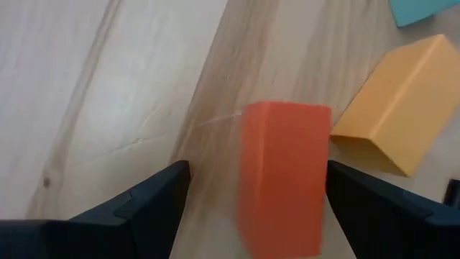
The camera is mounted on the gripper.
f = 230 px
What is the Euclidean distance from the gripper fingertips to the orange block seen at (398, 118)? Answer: The fingertips are 0.065 m from the orange block seen at (398, 118).
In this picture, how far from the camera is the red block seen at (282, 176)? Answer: 0.087 m, roughly.
